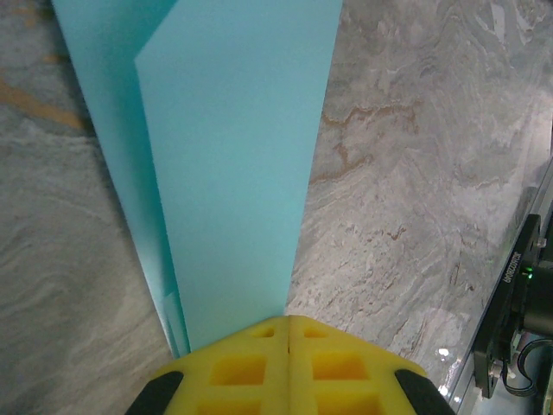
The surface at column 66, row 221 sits 5.6 centimetres from the camera.
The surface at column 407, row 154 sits 14.1 centimetres from the camera.
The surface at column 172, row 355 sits 7.3 centimetres from the camera.
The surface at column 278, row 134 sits 8.4 centimetres from the camera.
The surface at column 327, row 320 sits 11.3 centimetres from the camera.
